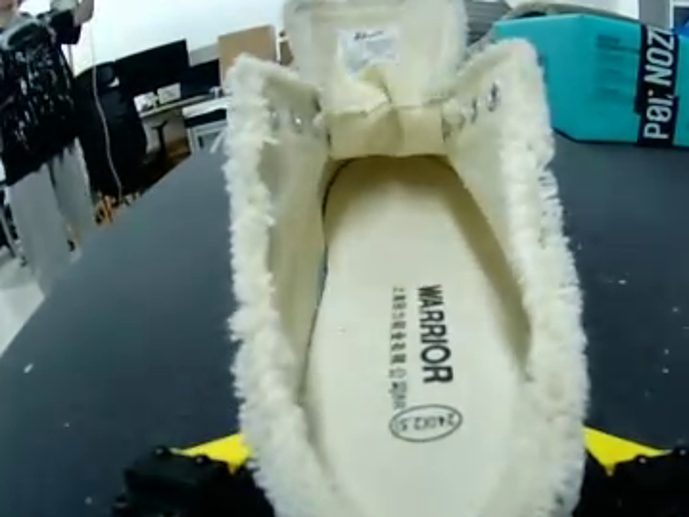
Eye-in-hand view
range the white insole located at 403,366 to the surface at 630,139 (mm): 432
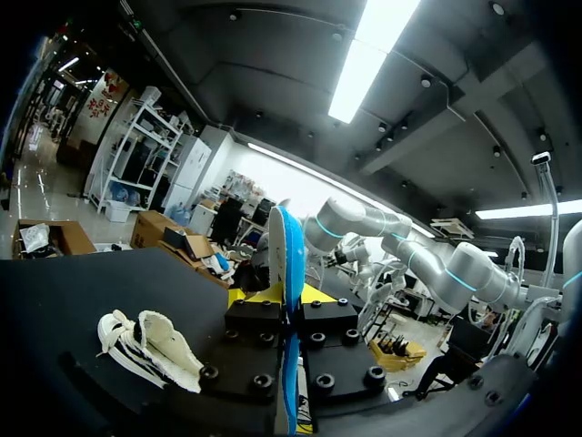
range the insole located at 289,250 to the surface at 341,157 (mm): 4880
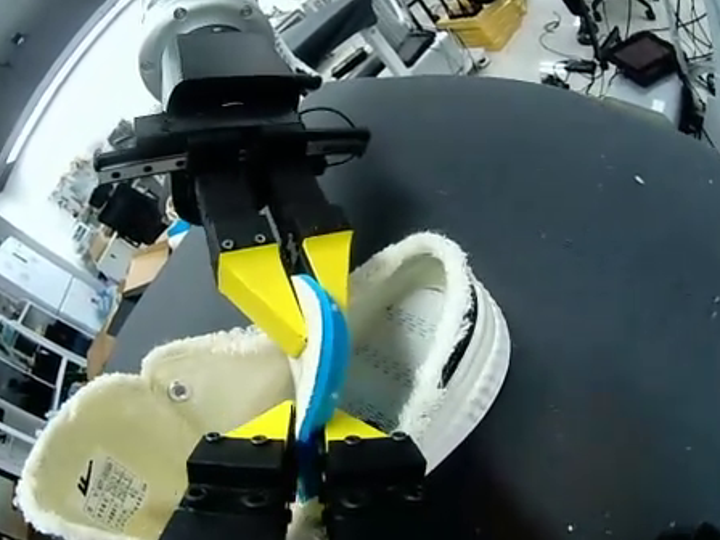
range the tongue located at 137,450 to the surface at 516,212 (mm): 212
